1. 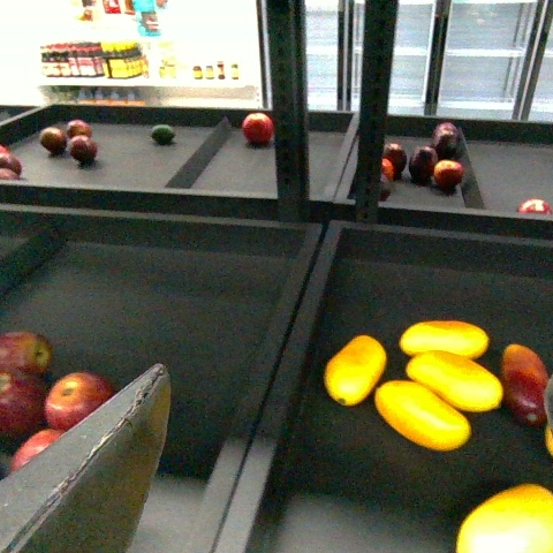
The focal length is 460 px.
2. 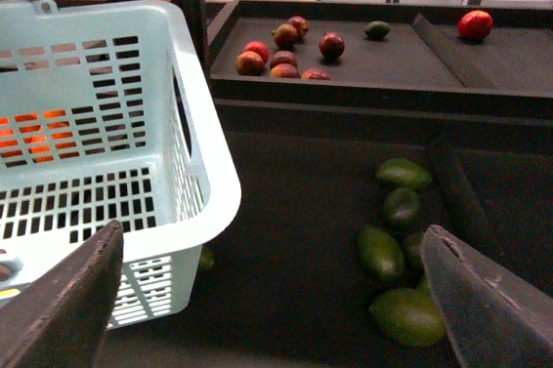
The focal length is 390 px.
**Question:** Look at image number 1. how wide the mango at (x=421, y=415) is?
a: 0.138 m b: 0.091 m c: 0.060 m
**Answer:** c

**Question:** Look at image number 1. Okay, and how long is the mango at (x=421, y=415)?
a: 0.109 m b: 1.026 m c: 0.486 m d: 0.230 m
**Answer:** a

